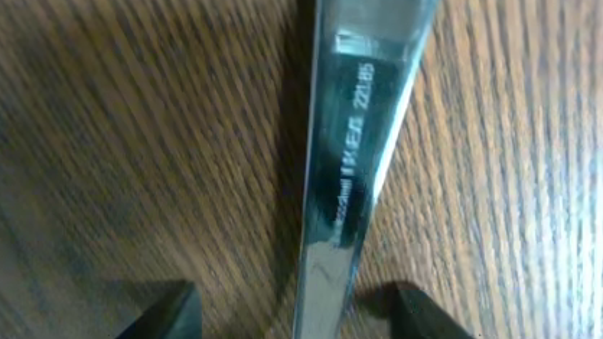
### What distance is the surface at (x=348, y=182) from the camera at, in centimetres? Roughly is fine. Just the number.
8

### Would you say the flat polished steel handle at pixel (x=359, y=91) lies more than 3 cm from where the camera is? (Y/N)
Y.

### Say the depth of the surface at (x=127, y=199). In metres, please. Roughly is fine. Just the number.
0.08

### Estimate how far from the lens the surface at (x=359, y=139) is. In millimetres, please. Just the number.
71

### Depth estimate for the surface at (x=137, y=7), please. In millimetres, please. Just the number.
64

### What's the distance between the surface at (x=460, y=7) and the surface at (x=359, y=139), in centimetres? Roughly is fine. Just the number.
2

